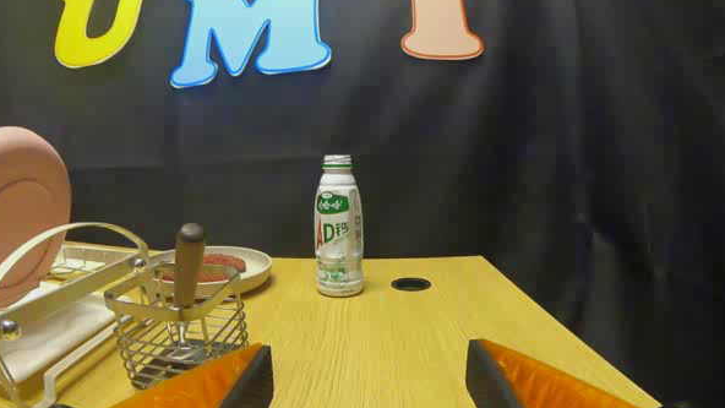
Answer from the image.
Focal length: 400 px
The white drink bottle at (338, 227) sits 49.2 centimetres from the camera.
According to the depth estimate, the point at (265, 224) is 73.7 centimetres from the camera.
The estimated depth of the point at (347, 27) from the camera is 69.2 centimetres.
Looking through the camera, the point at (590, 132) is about 70.3 centimetres away.
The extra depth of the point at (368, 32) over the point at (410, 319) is 27.3 centimetres.
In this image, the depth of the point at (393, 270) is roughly 63.9 centimetres.
